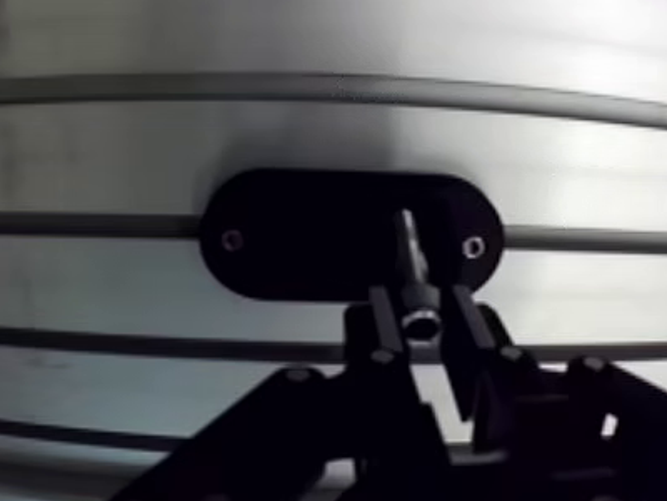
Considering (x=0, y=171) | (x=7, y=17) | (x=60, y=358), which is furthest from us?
(x=60, y=358)

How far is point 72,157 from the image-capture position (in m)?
0.209

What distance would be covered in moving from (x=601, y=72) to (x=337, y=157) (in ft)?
0.319

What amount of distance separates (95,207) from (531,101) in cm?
15.8

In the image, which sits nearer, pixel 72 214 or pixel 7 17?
pixel 7 17

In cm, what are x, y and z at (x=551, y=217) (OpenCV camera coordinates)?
(7.9, -1.2, 22.4)

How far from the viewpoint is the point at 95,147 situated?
8.20 inches

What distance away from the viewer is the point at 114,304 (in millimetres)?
232

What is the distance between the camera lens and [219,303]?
9.19 inches

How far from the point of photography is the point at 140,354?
24.3cm

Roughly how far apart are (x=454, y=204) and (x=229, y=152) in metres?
0.077

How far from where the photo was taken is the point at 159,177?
214 millimetres

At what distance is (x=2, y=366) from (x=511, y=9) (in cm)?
24.2

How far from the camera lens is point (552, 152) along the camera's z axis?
215 mm

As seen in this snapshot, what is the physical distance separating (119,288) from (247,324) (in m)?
0.050

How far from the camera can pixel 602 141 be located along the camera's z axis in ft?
0.699

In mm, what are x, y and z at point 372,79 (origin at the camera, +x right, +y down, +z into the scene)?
(13, -56, 207)

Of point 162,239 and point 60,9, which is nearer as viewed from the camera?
point 60,9

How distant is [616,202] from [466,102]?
0.228ft

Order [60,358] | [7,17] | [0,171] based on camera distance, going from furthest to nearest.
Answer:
[60,358], [0,171], [7,17]

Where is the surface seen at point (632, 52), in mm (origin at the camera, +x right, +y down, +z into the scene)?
(106, -69, 200)

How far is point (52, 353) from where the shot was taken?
0.790 ft

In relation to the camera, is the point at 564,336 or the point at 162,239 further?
the point at 564,336
